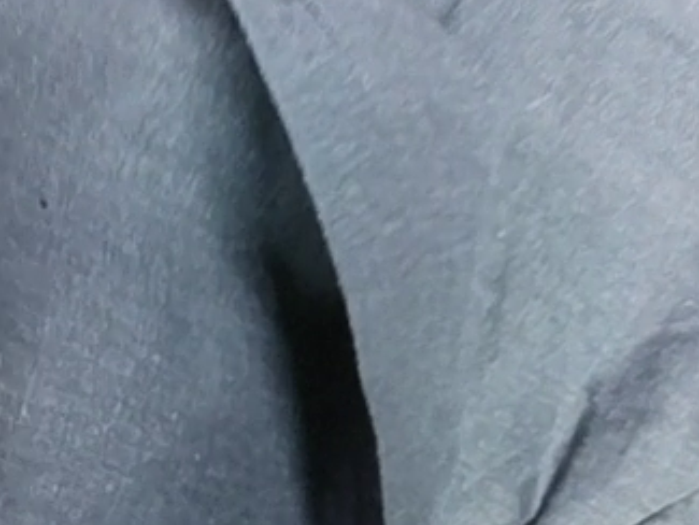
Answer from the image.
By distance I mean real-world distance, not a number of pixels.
d(point (310,446), point (175,409)) ... 1.1 in
farther from lens, point (295,364) or point (110,369) ... point (295,364)
point (267,134) camera distance ... 4.3 in
measured depth of point (310,446) ... 4.6 in
viewer distance to point (177,472) ... 3.9 in
depth at point (175,409) ... 4.0 in
